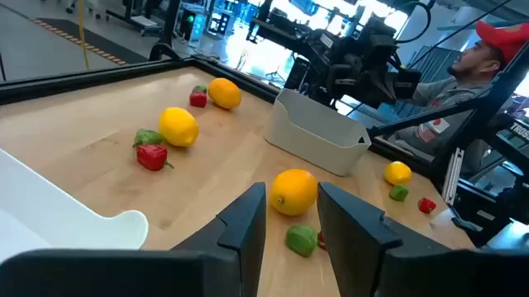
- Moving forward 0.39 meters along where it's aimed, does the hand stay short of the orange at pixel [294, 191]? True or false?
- false
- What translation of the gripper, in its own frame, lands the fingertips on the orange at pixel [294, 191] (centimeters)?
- In gripper coordinates, the offset from the fingertips to the orange at pixel [294, 191] is 2.3 centimeters to the right, 10.0 centimeters down and 19.0 centimeters forward.
